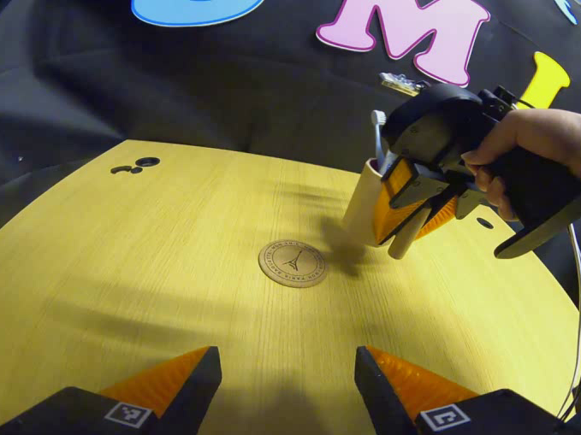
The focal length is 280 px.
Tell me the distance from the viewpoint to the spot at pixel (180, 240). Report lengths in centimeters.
Roughly 33.9 cm
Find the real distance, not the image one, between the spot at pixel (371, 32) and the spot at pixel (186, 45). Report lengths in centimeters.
Roughly 36.3 cm
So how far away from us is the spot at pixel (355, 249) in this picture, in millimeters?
Roughly 403 mm
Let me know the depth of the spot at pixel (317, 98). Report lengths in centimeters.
Roughly 52.6 cm
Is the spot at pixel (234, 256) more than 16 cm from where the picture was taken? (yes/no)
Yes
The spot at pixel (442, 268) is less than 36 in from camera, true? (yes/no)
Yes
